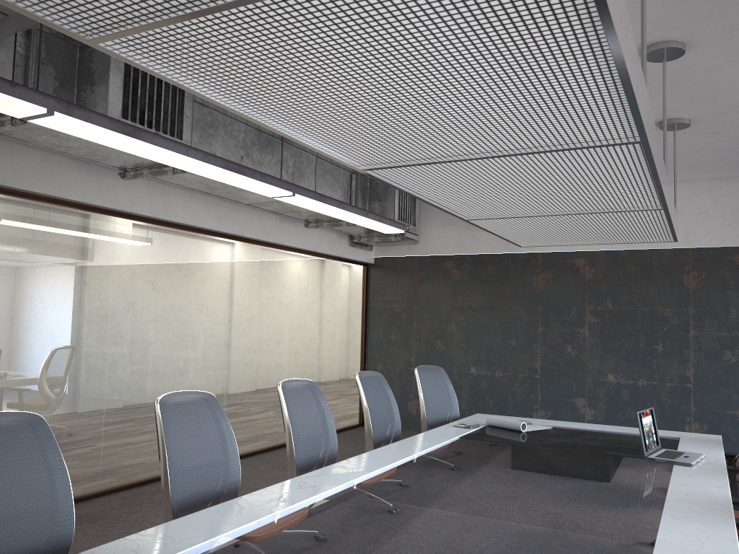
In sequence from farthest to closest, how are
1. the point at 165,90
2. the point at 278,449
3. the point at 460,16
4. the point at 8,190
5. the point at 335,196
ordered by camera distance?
the point at 278,449 > the point at 335,196 > the point at 8,190 > the point at 165,90 > the point at 460,16

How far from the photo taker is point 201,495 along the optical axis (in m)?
2.94

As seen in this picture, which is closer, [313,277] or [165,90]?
[165,90]

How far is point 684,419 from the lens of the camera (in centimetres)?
762

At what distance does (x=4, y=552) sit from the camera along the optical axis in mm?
2114

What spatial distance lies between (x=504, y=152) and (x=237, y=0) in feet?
5.37

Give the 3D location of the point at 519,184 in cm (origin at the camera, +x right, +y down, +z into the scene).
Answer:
(84, -52, 358)

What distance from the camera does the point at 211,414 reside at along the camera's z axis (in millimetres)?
3134

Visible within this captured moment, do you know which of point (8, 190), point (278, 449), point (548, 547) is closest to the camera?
point (548, 547)

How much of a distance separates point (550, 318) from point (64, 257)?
588cm

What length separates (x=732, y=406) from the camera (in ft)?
24.3

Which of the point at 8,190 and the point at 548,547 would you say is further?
the point at 8,190

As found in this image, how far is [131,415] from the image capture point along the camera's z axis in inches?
226

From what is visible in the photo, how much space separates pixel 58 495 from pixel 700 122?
5612 millimetres

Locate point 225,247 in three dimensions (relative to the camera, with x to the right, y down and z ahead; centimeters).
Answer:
(-155, -32, 689)

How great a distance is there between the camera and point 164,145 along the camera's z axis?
11.8 feet

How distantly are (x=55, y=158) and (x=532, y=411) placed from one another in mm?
6362

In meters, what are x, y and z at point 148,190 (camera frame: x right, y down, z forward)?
(-2.00, -0.78, 5.78)

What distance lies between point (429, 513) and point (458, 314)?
6.51 meters

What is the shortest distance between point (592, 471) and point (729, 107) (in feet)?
11.3

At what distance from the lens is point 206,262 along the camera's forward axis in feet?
21.7

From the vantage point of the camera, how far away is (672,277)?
7.79m

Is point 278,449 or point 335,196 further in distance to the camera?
point 278,449
